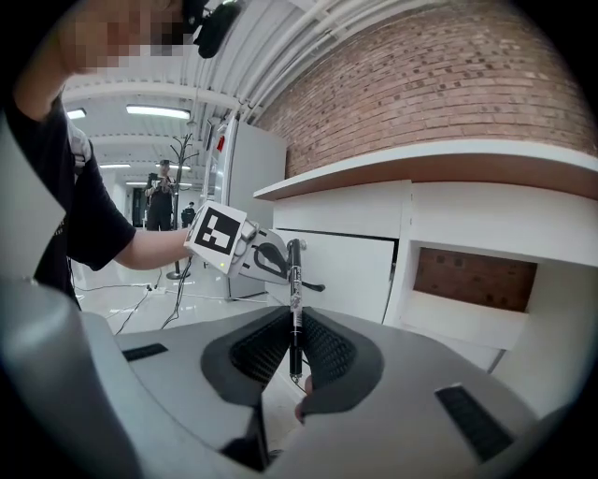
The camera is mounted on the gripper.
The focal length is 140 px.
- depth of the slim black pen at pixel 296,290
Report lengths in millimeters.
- 119 mm
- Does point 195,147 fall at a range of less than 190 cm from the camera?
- no
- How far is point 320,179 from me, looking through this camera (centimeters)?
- 19 cm
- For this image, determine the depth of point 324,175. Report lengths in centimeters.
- 18 cm
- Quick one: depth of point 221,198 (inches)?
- 37 in
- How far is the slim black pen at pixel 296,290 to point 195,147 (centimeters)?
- 508 cm
